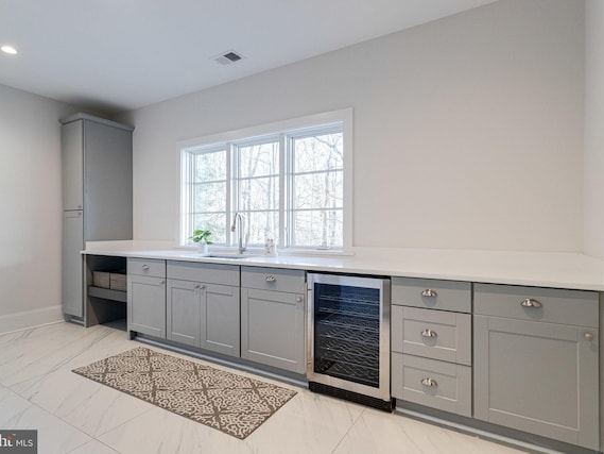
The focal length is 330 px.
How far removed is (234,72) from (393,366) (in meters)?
2.98

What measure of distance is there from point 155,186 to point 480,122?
3.54 metres

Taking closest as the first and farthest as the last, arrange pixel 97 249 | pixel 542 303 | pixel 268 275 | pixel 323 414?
1. pixel 542 303
2. pixel 323 414
3. pixel 268 275
4. pixel 97 249

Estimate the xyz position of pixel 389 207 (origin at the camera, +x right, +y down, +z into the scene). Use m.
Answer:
(0.69, -0.15, 2.61)

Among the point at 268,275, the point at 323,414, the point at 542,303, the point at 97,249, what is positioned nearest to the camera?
the point at 542,303

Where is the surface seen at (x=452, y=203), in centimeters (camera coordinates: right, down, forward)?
(108, -17, 237)

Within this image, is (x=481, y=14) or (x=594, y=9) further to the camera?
(x=481, y=14)

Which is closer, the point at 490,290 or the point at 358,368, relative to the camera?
the point at 490,290

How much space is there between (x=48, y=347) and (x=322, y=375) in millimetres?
2679

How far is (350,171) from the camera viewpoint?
2773 millimetres

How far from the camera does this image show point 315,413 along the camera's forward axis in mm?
2017

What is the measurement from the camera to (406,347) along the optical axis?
6.41 ft

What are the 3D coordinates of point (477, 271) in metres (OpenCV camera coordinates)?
(1.01, 0.26, 1.90)

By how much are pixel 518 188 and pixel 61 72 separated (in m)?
4.18

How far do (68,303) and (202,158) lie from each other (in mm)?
2310

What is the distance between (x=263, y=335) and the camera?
249 cm

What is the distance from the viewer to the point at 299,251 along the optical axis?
3.11 meters

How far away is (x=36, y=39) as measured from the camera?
272 cm

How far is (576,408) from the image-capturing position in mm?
1540

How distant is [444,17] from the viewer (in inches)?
94.9

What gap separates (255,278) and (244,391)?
78 cm

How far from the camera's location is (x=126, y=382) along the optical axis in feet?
7.88
